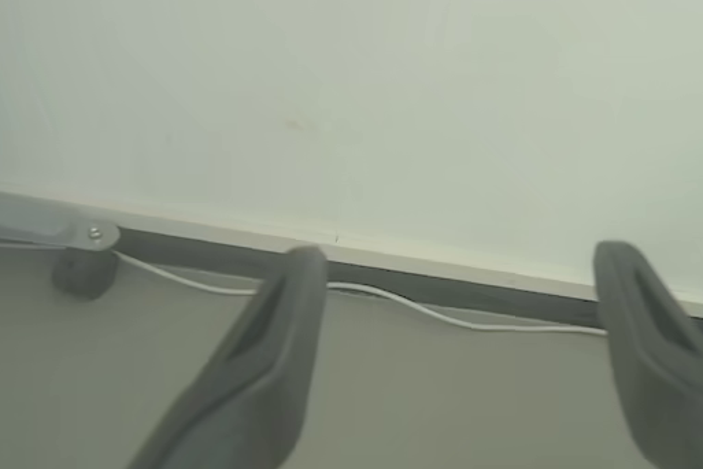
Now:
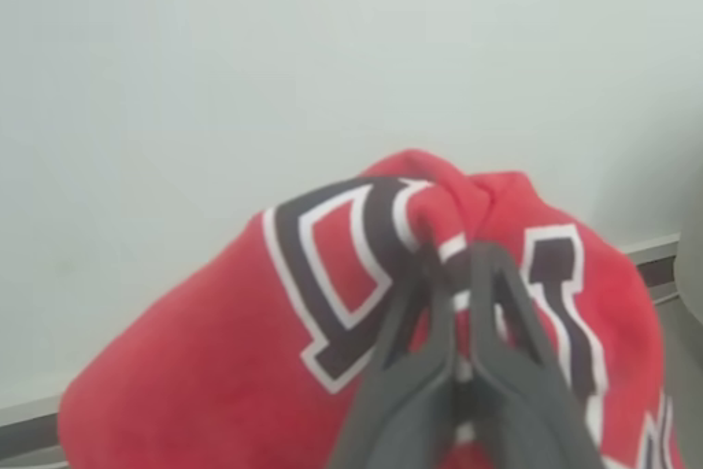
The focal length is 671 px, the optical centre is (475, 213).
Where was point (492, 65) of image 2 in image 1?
out of view
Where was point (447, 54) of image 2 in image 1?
[689, 63]
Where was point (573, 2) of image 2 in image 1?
out of view
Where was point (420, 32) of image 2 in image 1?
[674, 34]
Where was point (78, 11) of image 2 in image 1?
out of view
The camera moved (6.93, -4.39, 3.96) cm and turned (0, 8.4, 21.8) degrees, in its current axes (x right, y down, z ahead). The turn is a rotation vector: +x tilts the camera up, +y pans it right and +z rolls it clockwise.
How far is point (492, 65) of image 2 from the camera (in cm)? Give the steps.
Same point in image 1: out of view, so can't triangulate
Depth by eye: about 63.8 cm
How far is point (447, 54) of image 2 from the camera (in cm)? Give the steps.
Same point in image 1: (689, 63)
Lens distortion: small
Without the rotation = (689, 63) rotated by (0, -8.4, -21.8) degrees = (519, 19)
Disparity in x = 519 - 447 = 72 px
Pixels from centre = 519 - 475 = 44 px
Depth = (focal length * move right - pixels from centre * move ahead) / disparity = (671 * 6.93 - 44 * 3.96) / 72 = (4650.03 - 174.24) / 72 = 4475.79 / 72 = 62.2 cm
